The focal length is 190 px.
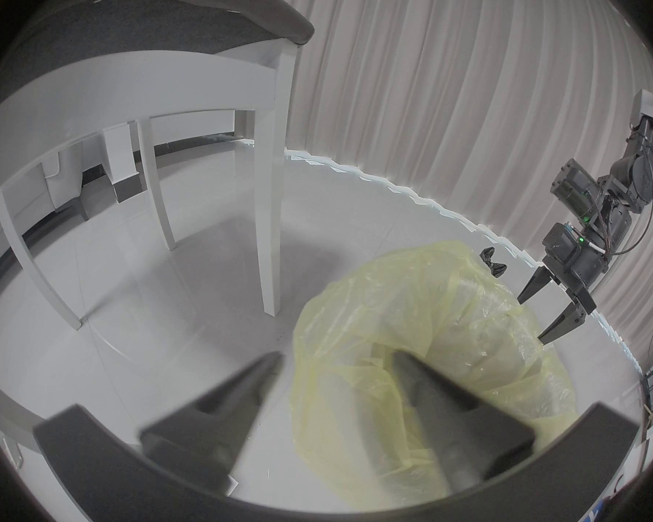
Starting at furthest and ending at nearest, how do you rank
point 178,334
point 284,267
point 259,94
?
point 284,267 → point 178,334 → point 259,94

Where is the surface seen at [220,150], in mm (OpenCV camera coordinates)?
(-869, -894, 1292)

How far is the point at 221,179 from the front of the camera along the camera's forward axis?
0.860 meters

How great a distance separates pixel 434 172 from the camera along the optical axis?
3.297ft

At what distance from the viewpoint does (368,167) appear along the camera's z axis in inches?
47.63

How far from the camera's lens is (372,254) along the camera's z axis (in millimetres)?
604

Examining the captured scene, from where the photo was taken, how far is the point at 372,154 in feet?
3.758

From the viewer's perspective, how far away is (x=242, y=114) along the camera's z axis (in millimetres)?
1436

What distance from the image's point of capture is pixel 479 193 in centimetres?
92.9

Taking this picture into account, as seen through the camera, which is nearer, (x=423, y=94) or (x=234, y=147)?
(x=423, y=94)

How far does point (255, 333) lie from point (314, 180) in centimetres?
90.4

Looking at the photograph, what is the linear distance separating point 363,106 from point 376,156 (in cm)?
35.7

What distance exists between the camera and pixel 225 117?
1.390 m

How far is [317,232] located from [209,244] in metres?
0.339

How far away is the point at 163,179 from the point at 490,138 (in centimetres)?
184.2

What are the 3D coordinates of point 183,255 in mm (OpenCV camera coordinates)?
(-394, -14, 449)

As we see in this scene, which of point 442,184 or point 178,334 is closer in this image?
point 178,334

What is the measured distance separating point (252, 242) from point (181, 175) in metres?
0.785

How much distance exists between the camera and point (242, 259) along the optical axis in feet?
1.581

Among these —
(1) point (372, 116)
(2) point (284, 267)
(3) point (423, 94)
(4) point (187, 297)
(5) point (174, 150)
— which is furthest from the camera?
(5) point (174, 150)

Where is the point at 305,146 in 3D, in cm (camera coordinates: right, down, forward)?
(-17.5, -92.8, 138.3)

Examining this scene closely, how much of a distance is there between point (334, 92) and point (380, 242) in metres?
1.184

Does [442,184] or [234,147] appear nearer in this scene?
[442,184]
